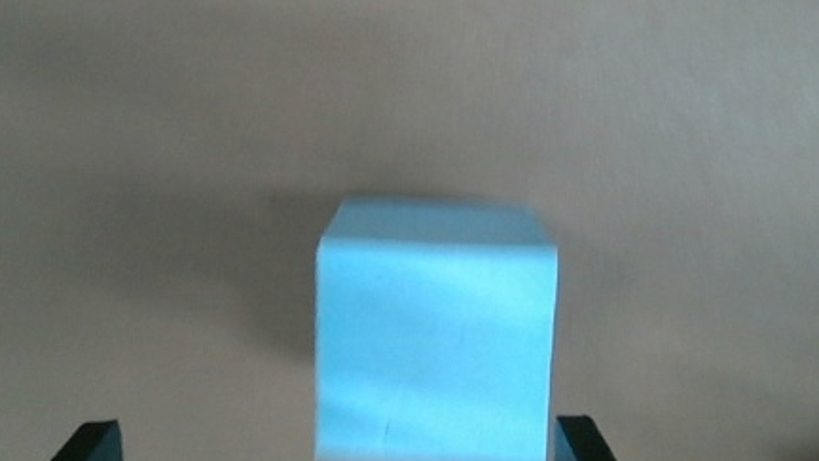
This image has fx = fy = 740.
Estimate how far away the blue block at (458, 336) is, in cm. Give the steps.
Real size ≈ 6.1 cm
Opposite edges: (317, 329), (552, 342)
Size in pixels = √((552 − 317)² + (342 − 329)²) = 235 px
Distance = focal length × real size ÷ size in pixels = 740 × 6.1 ÷ 235 = 19.2 cm
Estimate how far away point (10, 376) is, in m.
0.259
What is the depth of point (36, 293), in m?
0.255
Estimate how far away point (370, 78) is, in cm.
23.9
